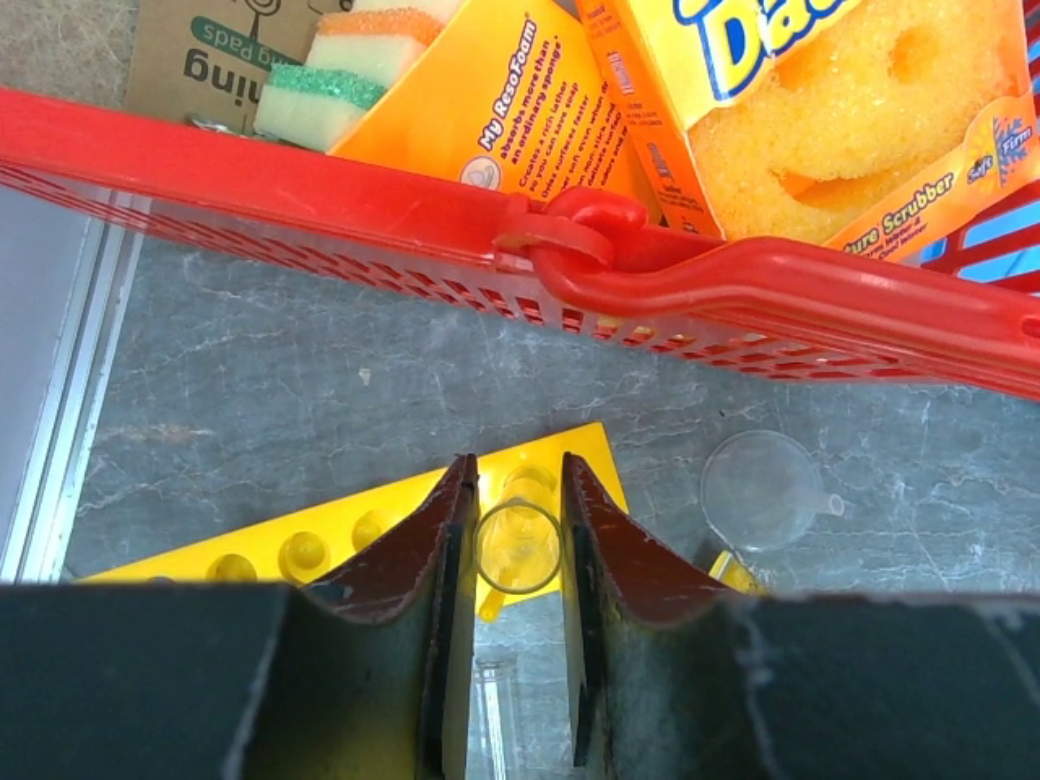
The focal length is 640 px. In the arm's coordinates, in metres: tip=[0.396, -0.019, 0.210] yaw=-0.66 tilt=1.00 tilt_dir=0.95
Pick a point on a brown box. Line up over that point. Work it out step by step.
Brown box: at (197, 49)
Spot straight below the gripper: (540, 478)
Gap right in the image ≈ -0.104 m
Gap up in the image ≈ 0.134 m
Image right, in the arm's axes = (cos(yaw), sin(yaw)) = (cos(-0.66), sin(-0.66)) = (0.790, -0.613)
Image up, in the arm's axes = (-sin(yaw), cos(yaw)) = (0.613, 0.790)
Move = gap right · image right + gap up · image up = -0.104 · (0.790, -0.613) + 0.134 · (0.613, 0.790) = (0.000, 0.170) m
Goal = tip + move = (0.396, -0.019) + (0.000, 0.170) = (0.396, 0.151) m
Distance to move = √(0.000² + 0.170²) = 0.170 m
Lined up already (within 0.02 m)? 0.170 ≥ 0.02, so no
